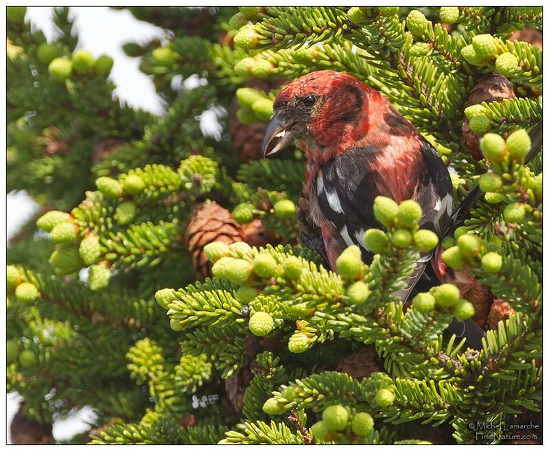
the brown pine cone seen at (478, 97) width estimate: 1.9 cm
the brown pine cone seen at (478, 97) camera depth: 41.3 cm
